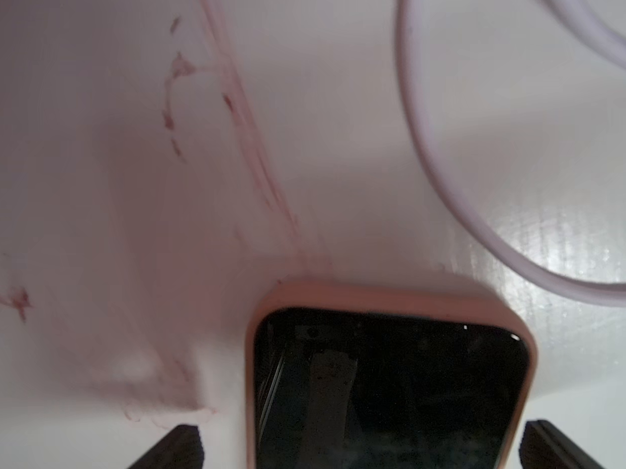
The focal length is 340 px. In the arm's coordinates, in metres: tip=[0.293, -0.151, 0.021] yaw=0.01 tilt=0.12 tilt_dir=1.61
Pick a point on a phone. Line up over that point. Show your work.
Phone: pixel (386, 417)
Going straight down, the gripper lands at: (362, 433)
Error right in the image ≈ 0.006 m
Error up in the image ≈ 0.006 m
Image right, in the arm's axes = (cos(yaw), sin(yaw)) = (cos(0.01), sin(0.01)) = (1.000, 0.010)
Image up, in the arm's axes = (-sin(yaw), cos(yaw)) = (-0.010, 1.000)
Move = error right · image right + error up · image up = 0.006 · (1.000, 0.010) + 0.006 · (-0.010, 1.000) = (0.006, 0.006) m
New position = tip + move = (0.293, -0.151) + (0.006, 0.006) = (0.299, -0.145) m
Distance to move = √(0.006² + 0.006²) = 0.008 m
Lined up before the move (within 0.02 m)? 0.008 < 0.02, so yes
